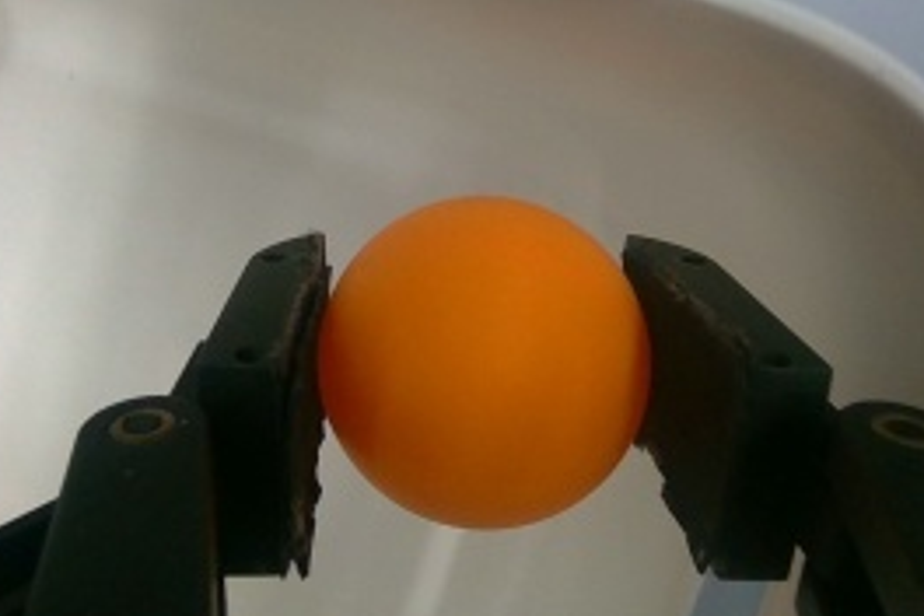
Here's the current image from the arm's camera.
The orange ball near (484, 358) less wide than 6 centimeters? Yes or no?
Yes.

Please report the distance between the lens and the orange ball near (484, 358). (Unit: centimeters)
8 centimeters.

